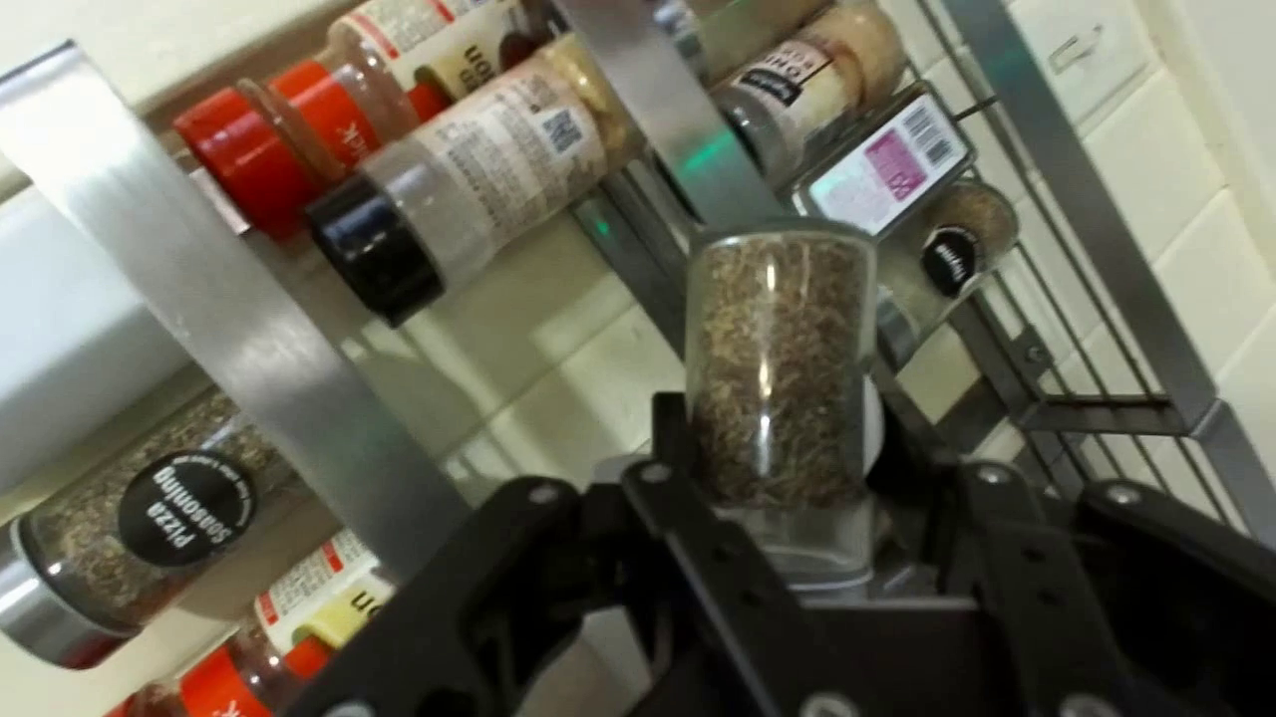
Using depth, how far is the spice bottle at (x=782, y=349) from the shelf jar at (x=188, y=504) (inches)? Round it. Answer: The distance is about 6in.
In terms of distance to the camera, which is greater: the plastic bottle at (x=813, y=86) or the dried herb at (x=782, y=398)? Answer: The plastic bottle sits farther back.
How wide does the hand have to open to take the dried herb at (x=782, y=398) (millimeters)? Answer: Maybe 37mm.
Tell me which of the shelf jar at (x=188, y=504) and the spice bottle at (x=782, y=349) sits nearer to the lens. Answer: The spice bottle is closer.
